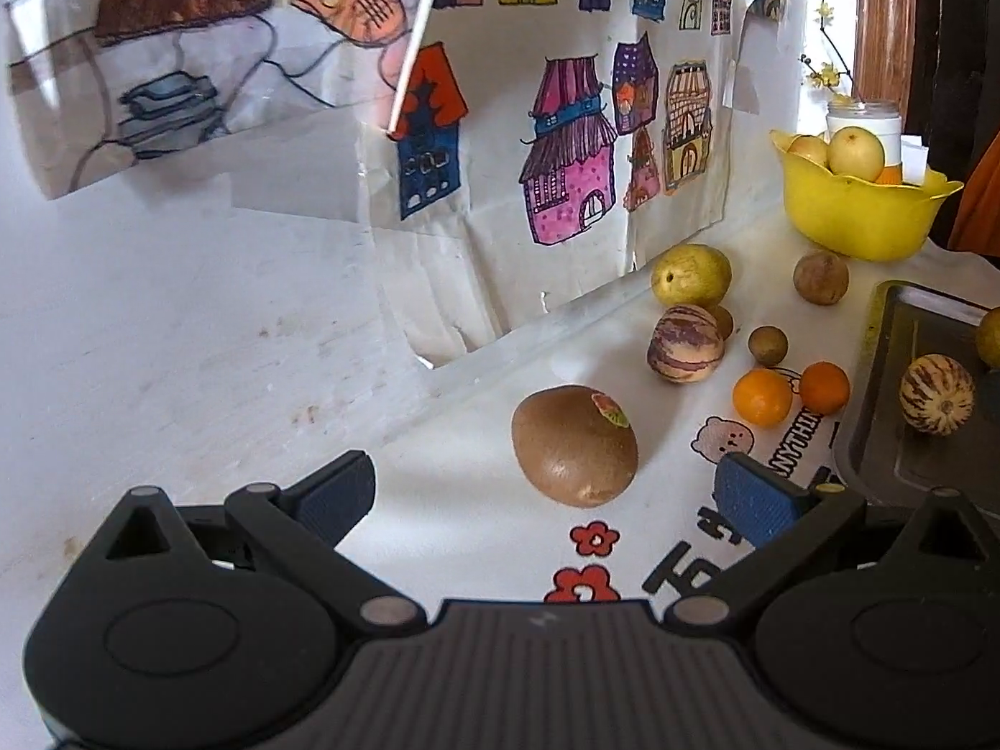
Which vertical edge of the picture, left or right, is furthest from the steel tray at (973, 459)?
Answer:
Left.
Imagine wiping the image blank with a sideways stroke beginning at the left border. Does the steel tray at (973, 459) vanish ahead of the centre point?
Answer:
No.
